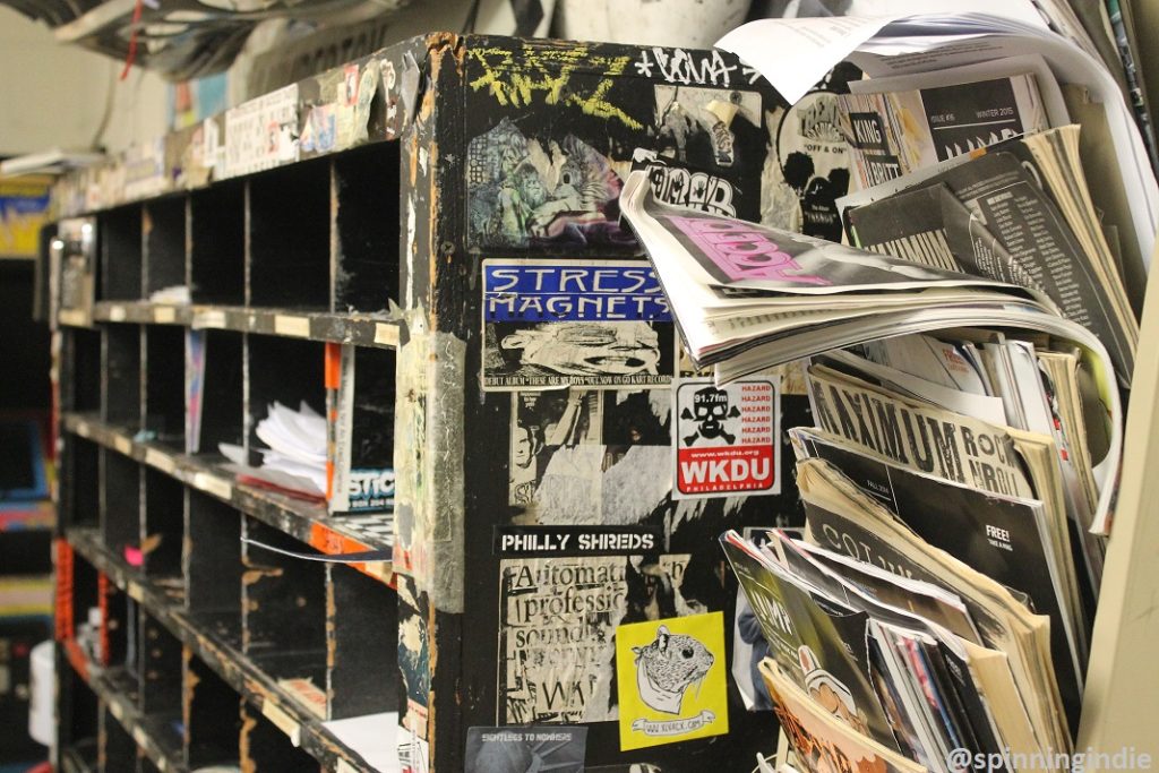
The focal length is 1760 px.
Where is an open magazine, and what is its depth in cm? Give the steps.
Pixel: (842, 306)
Opposite edges: (624, 215), (1117, 393)
Size in pixels = sqrt((1117 - 624)^2 + (393 - 215)^2) = 524 px
Actual size ≈ 34.0 cm
Distance = focal length * actual size / size in pixels = 1760 * 34.0 / 524 = 114.2 cm
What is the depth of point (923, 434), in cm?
119.0
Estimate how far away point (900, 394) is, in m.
1.213
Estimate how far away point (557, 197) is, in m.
1.432
